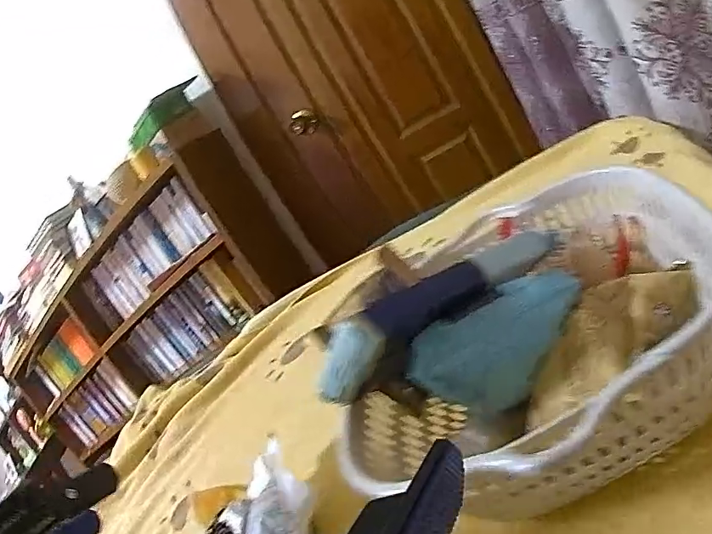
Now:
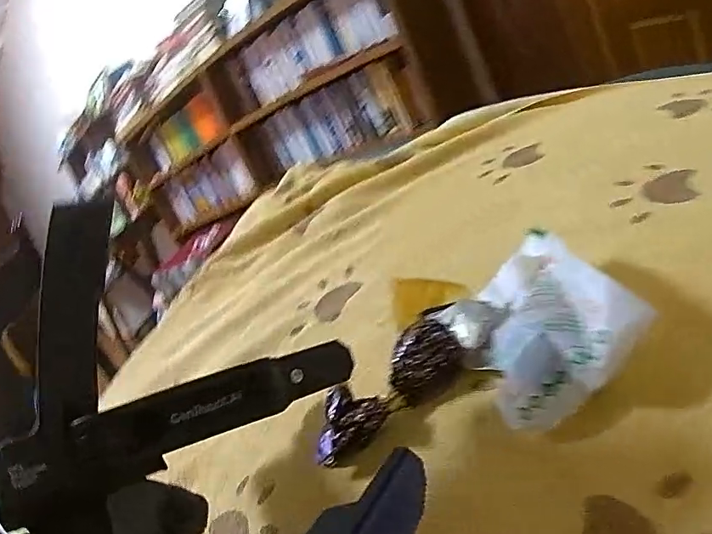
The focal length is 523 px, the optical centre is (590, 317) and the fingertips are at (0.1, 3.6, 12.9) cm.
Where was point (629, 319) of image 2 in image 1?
[301, 498]
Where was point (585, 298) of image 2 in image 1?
[283, 489]
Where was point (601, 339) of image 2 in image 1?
[290, 517]
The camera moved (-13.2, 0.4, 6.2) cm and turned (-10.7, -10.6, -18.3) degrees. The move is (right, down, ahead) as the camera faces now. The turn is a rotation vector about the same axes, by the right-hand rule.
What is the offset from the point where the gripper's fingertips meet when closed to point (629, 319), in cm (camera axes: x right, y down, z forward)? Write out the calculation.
Match in image 1: (301, 498)
Lens distortion: too large to triangulate
Depth by eye: about 19.7 cm
Right of the camera = (x - centre x) * depth / focal length = (629 - 590) * 19.7 / 523 = 1.5 cm
Down from the camera = (y - centre y) * depth / focal length = (319 - 317) * 19.7 / 523 = 0.1 cm
Offset = (right, down, depth) - fingertips = (1.5, 0.1, 19.7) - (0.1, 3.6, 12.9) = (1.4, -3.5, 6.8) cm
Is that point where the fingertips would close? no
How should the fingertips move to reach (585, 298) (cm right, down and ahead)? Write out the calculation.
Match in image 1: (283, 489)
Lens distortion: too large to triangulate
Depth by eye: about 21.4 cm
Right of the camera = (x - centre x) * depth / focal length = (585 - 590) * 21.4 / 523 = -0.2 cm
Down from the camera = (y - centre y) * depth / focal length = (298 - 317) * 21.4 / 523 = -0.8 cm
Offset = (right, down, depth) - fingertips = (-0.2, -0.8, 21.4) - (0.1, 3.6, 12.9) = (-0.3, -4.4, 8.5) cm
Is that point where the fingertips would close? no
